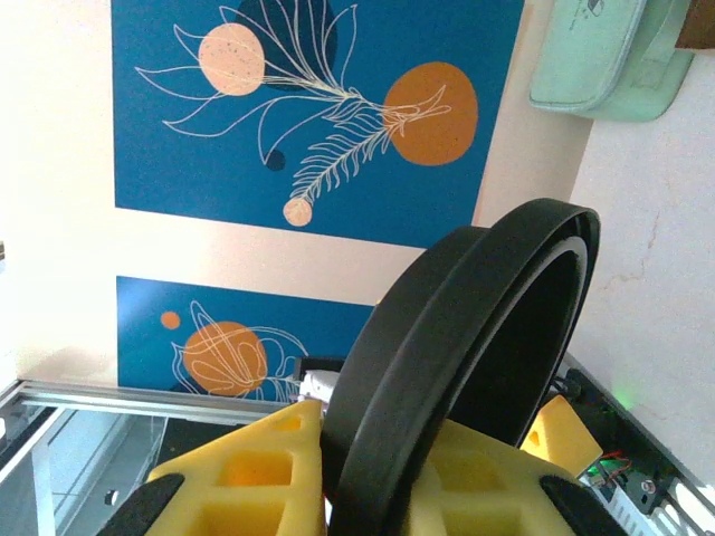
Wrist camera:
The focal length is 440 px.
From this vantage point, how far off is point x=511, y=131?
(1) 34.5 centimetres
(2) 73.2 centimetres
2
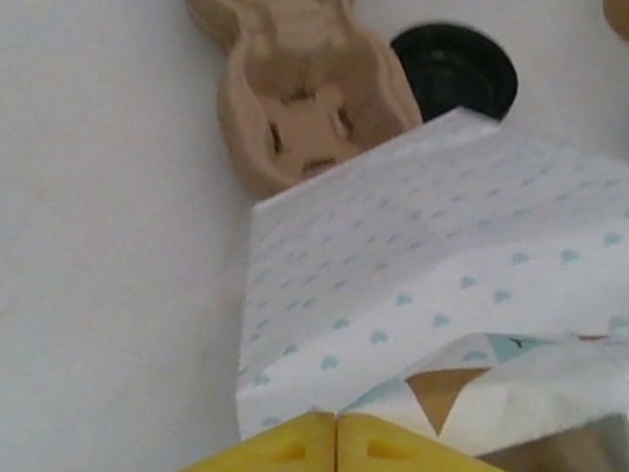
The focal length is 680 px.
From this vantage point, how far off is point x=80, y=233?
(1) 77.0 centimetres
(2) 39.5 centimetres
2
